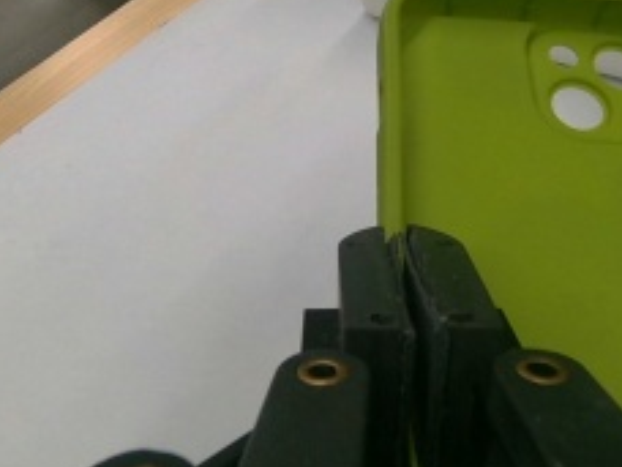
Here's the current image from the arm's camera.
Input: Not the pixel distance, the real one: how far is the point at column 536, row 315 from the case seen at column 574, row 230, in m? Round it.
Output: About 0.02 m apart.
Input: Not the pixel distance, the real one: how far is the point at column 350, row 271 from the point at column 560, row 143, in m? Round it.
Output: About 0.06 m apart.
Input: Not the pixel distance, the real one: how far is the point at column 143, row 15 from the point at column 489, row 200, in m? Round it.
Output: About 0.45 m apart.
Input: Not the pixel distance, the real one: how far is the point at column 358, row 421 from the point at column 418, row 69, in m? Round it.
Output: About 0.09 m apart.
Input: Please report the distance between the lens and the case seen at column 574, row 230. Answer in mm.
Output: Somewhere near 104 mm.
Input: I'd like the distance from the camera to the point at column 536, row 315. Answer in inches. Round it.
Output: About 4 in from the camera.
